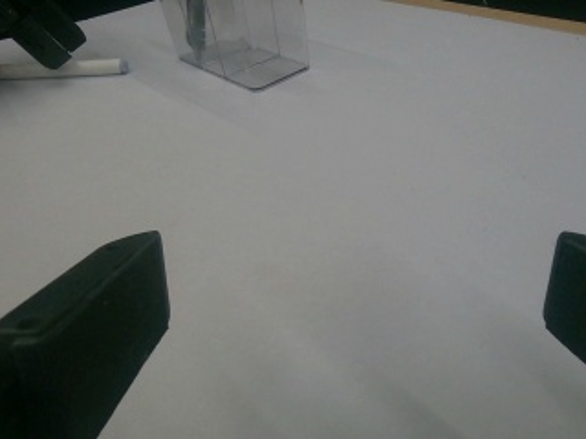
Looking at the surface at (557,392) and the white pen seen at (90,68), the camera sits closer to the surface at (557,392).
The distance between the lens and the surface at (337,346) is 140 millimetres.
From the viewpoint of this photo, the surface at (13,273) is 189 millimetres away.
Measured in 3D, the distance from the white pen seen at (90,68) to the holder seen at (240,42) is 162 millimetres.
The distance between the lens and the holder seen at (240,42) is 286 millimetres.
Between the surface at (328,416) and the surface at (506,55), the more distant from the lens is the surface at (506,55).
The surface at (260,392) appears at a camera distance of 131 millimetres.
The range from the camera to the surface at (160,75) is 352 millimetres.
